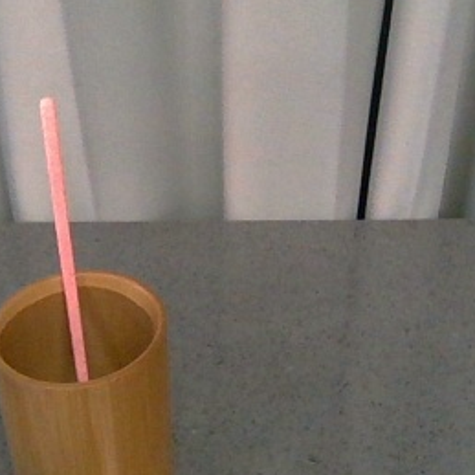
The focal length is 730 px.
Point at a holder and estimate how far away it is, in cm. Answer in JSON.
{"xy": [83, 430], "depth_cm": 31.1}
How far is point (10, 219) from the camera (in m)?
0.703
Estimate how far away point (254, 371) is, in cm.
48.7
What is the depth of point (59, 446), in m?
0.316
